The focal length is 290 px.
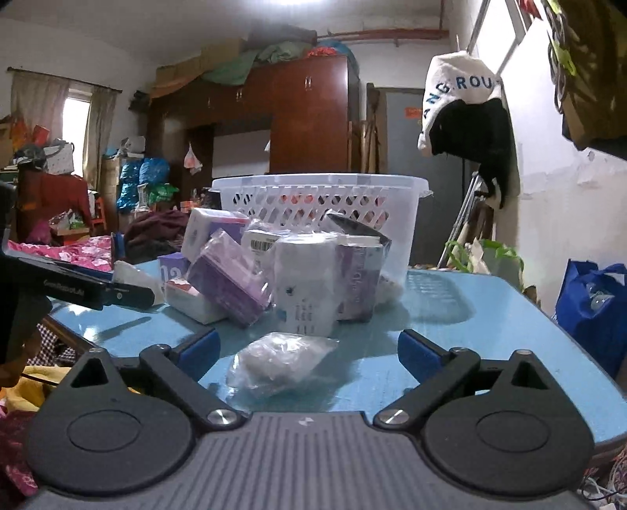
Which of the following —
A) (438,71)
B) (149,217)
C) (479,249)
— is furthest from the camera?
(149,217)

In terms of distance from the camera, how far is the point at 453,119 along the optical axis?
3.898 ft

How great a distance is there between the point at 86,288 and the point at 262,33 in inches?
137.08

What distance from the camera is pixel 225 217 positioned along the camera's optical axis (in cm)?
29.1

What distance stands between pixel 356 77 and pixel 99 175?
342.0cm

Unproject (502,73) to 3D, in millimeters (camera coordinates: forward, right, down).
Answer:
(1063, 1027, -1009)

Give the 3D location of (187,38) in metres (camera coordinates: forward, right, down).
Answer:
(2.783, -1.636, -2.973)

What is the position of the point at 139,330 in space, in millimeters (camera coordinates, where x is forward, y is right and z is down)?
(205, -140, 56)

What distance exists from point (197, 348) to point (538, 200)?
1.24 m

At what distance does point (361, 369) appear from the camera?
0.17 m

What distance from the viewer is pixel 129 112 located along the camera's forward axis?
319.1 centimetres

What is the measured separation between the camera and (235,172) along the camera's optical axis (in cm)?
340.0

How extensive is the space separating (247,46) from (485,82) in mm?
2765

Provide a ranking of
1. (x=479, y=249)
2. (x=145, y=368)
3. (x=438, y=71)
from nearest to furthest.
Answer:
(x=145, y=368)
(x=479, y=249)
(x=438, y=71)

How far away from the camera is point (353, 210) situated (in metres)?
0.33

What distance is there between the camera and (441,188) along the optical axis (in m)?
2.60

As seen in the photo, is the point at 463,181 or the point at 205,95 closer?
the point at 463,181

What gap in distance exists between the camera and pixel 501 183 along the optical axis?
3.993 ft

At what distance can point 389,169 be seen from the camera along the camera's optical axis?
106.89 inches

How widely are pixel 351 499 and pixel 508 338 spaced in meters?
0.22

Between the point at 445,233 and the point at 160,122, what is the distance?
3.67m

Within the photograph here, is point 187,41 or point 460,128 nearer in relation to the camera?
point 460,128

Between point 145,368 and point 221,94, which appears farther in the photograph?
point 221,94
